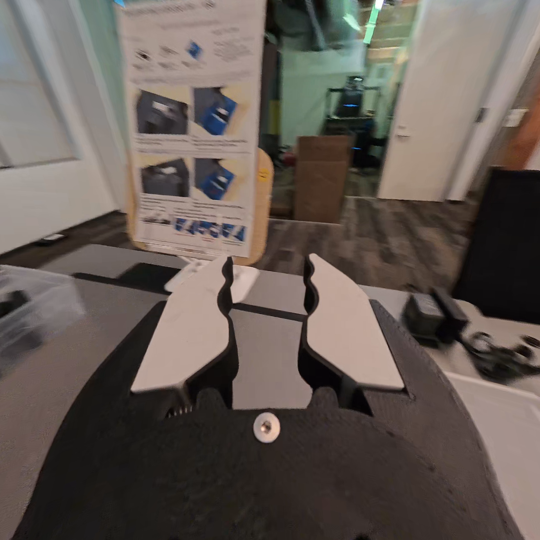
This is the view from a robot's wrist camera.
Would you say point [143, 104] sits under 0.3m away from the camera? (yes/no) No
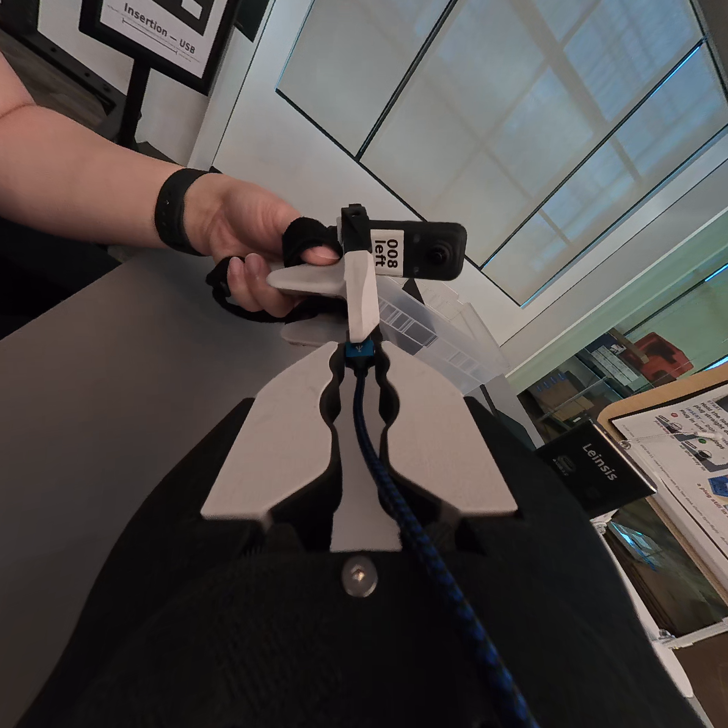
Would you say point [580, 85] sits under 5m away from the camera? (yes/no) Yes
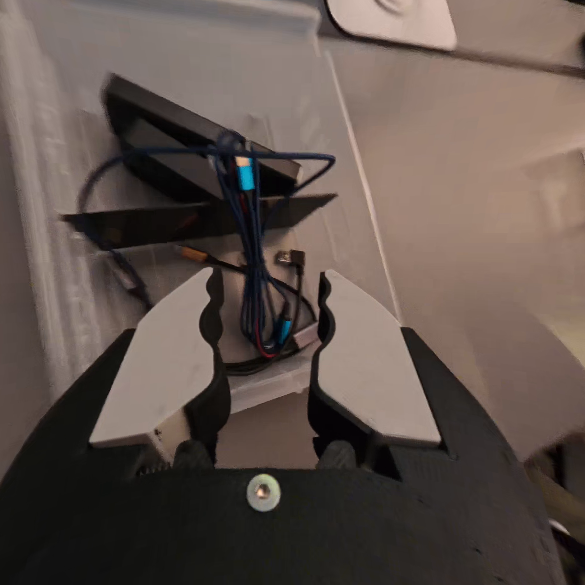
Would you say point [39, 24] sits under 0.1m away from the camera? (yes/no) No
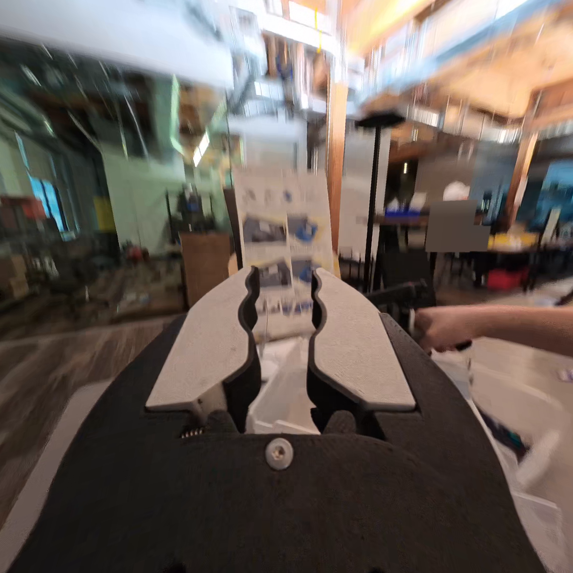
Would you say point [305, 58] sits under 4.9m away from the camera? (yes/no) Yes
